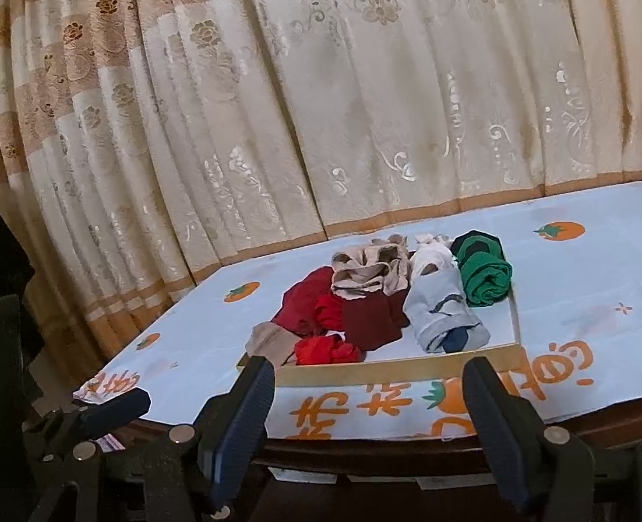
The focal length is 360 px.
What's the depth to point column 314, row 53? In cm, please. About 67.4 cm
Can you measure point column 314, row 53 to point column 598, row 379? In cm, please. About 74.7 cm
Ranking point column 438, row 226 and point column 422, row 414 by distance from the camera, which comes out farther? Point column 438, row 226
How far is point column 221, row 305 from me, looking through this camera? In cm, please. About 70.2 cm
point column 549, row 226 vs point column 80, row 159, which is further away Point column 80, row 159
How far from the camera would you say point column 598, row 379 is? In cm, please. About 21.0 cm
